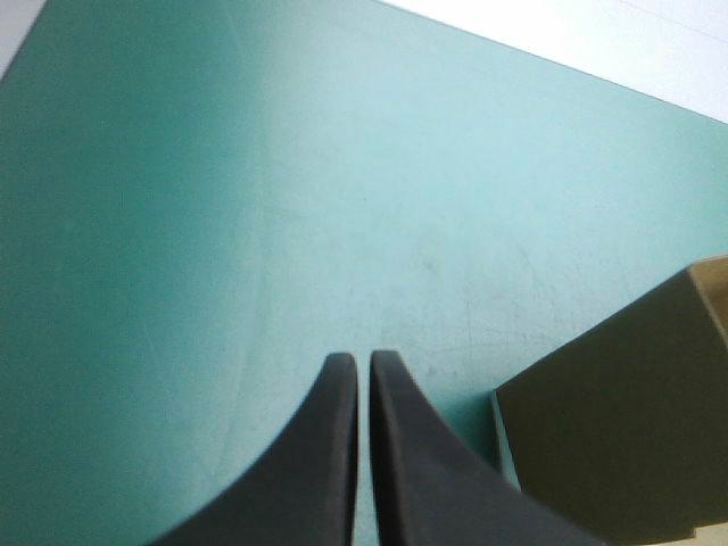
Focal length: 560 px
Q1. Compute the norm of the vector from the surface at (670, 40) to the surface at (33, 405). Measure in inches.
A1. 30.2 inches

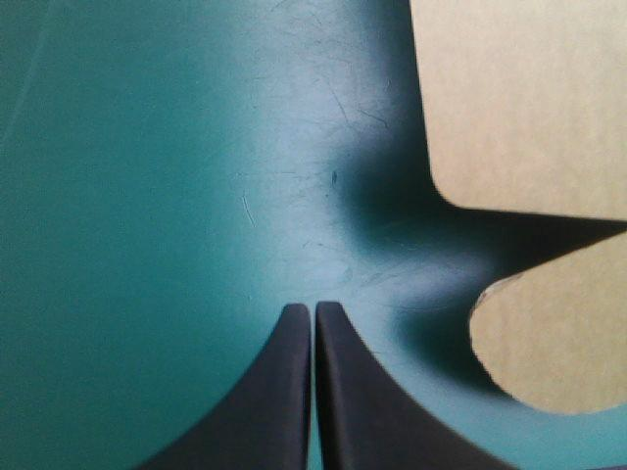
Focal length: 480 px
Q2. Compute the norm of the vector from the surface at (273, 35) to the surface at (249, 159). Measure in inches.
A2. 3.3 inches

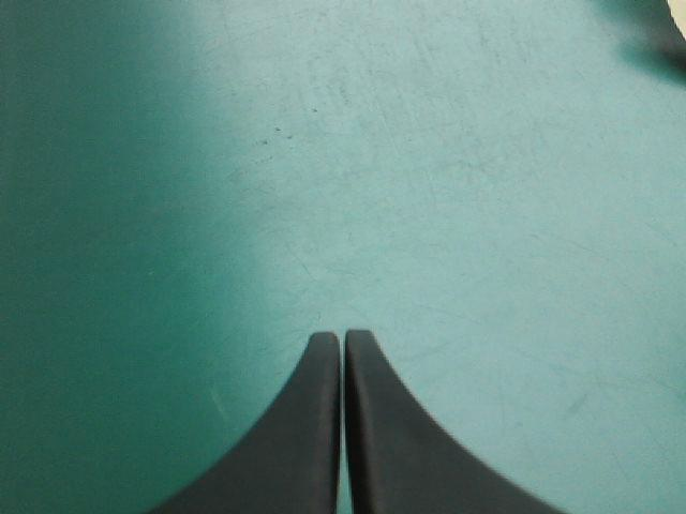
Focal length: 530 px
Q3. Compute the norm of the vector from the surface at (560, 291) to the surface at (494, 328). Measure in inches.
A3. 1.8 inches

